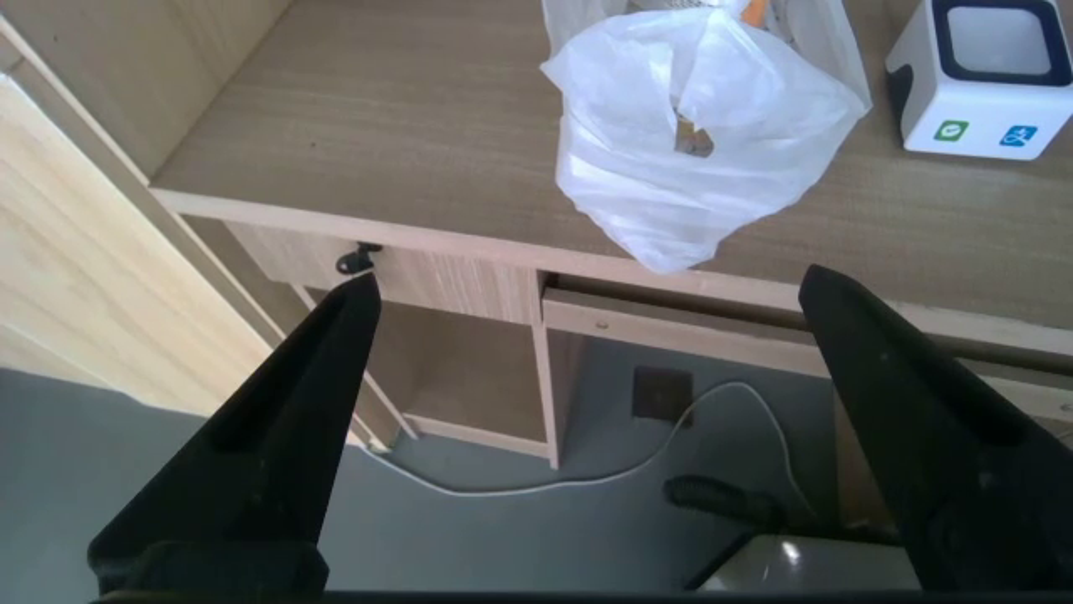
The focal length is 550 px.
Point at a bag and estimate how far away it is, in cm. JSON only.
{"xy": [706, 126], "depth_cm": 27.2}
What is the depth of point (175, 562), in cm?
6.4
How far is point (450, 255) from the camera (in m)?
0.45
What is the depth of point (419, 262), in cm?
47.0
